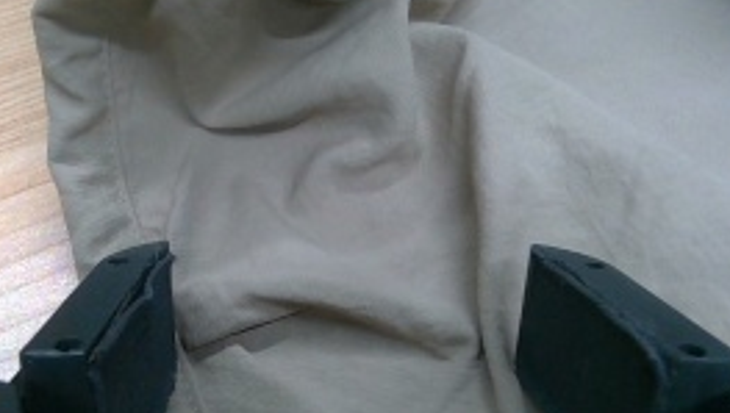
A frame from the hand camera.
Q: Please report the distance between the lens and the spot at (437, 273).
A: 10.2 centimetres
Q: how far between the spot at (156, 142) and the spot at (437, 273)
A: 5.8 centimetres
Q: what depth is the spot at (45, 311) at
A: 10.5 centimetres
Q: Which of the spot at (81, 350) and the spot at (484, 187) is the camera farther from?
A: The spot at (484, 187)
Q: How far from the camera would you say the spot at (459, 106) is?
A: 11.9 centimetres
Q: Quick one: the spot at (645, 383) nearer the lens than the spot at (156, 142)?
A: Yes
